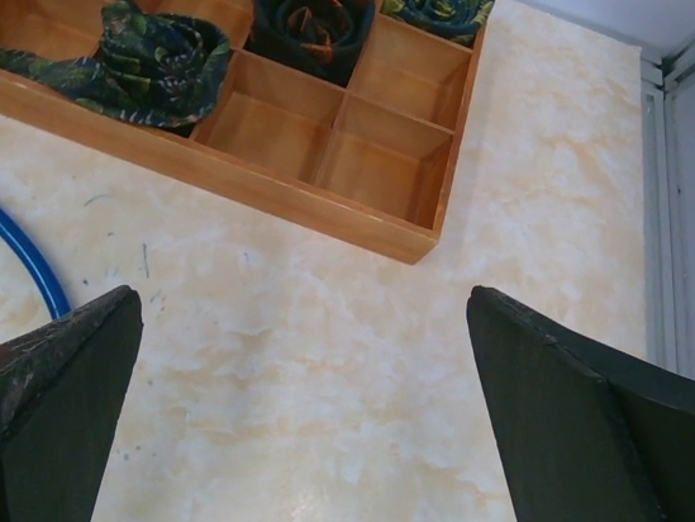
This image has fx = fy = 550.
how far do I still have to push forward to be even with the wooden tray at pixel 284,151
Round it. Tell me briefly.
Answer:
23 cm in the pointing direction.
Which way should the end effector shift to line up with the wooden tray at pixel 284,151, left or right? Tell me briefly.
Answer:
That's left.
